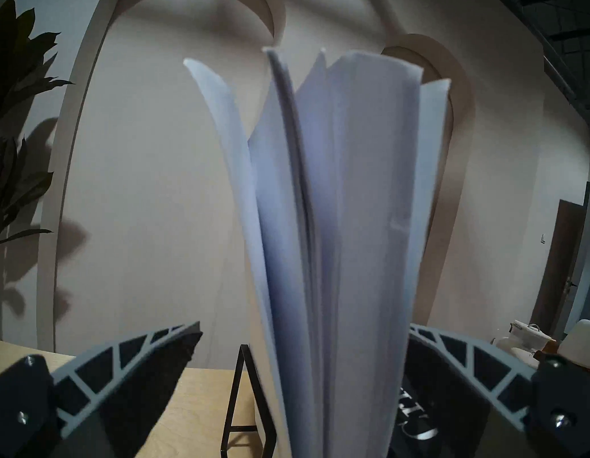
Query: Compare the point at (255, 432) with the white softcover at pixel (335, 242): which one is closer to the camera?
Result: white softcover at pixel (335, 242)
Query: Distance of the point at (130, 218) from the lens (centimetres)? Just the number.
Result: 124.1
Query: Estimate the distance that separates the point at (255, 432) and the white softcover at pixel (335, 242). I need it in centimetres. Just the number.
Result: 34.6
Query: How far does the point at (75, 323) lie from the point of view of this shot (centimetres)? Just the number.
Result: 119.5
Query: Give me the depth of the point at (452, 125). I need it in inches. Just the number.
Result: 70.1
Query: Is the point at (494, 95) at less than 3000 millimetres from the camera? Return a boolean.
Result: true
